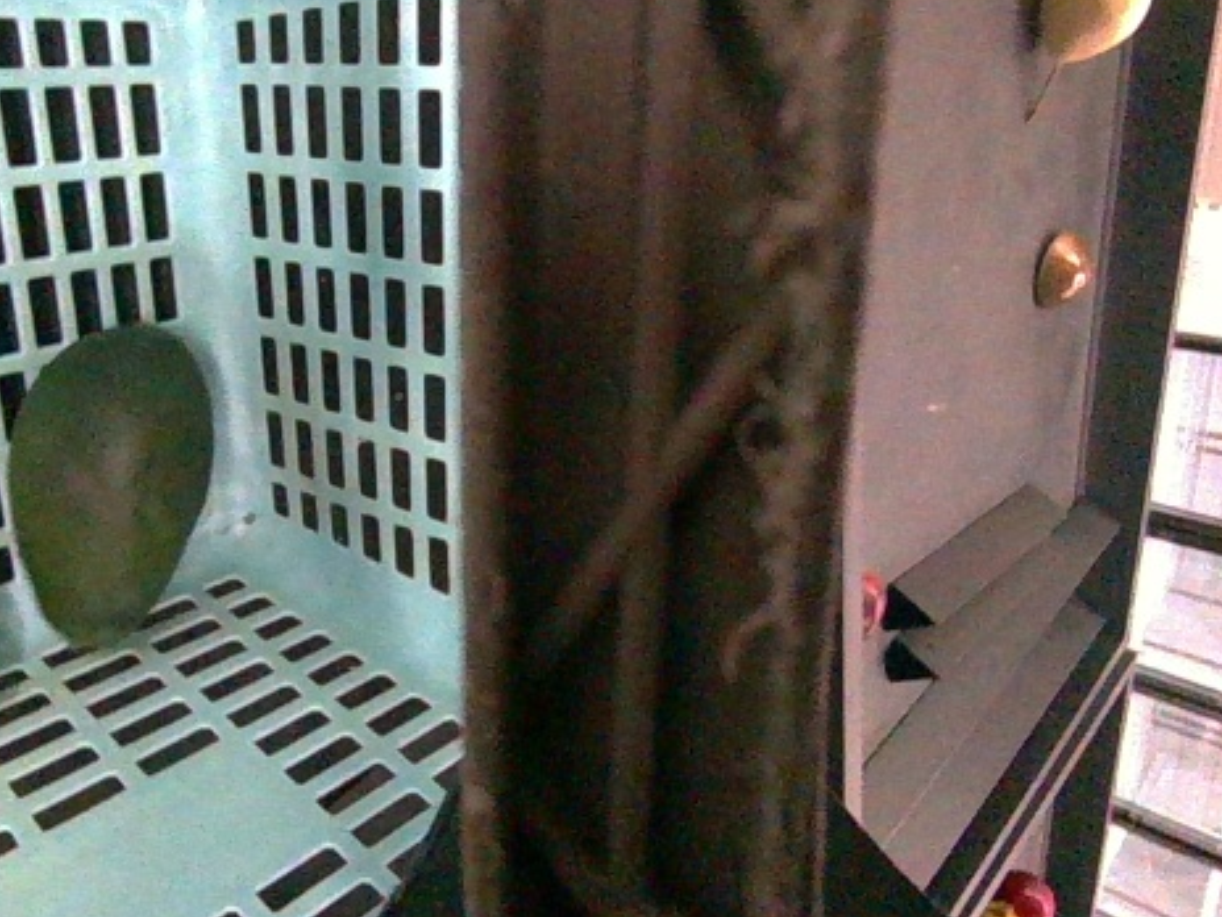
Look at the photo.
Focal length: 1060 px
Q: If you guide a person sharing the camera's view toward the avocado by clock directions, with 12 straight ahead, is it closer to 3 o'clock or 9 o'clock?
(A) 3 o'clock (B) 9 o'clock
A: (B) 9 o'clock
Q: If I add a logo on one half, which half makes it overlap the avocado, right or left?
(A) left (B) right
A: (A) left
